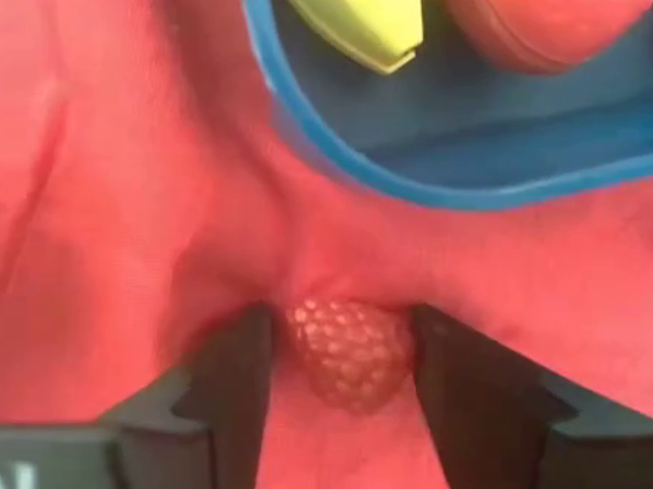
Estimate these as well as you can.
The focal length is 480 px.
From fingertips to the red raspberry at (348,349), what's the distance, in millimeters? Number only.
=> 10
